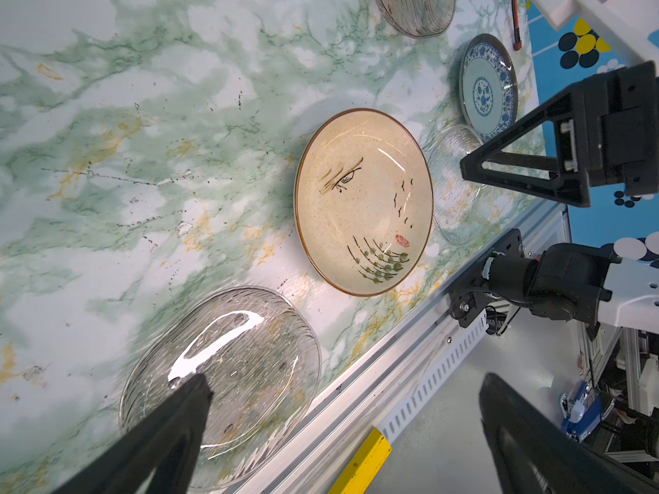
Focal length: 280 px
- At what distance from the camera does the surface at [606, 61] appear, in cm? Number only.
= 44.0
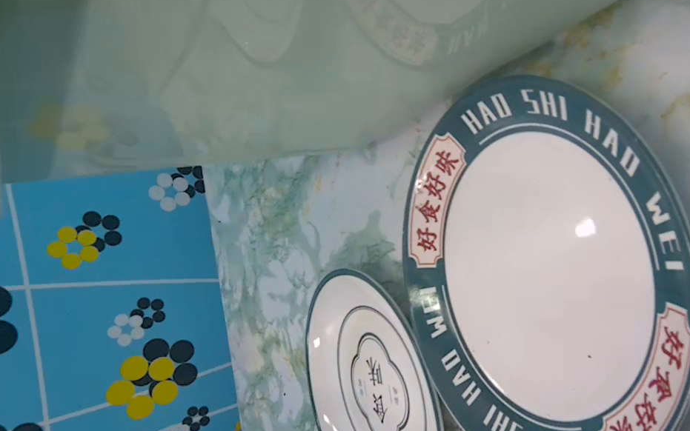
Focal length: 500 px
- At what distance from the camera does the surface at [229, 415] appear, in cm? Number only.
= 77.8
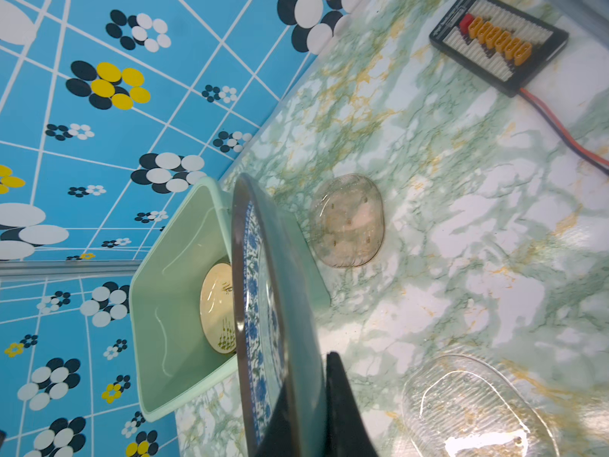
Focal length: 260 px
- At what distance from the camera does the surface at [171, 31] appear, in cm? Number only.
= 42.5
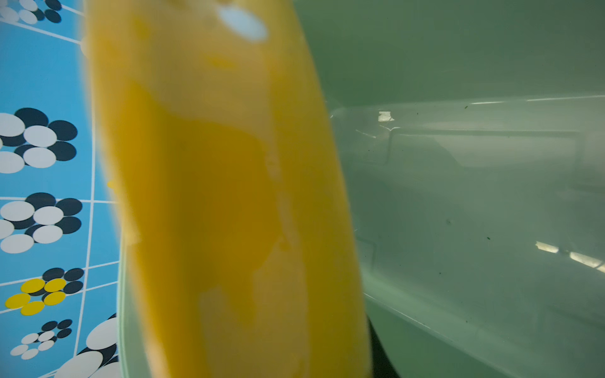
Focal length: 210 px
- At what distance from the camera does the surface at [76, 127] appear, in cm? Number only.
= 40.6
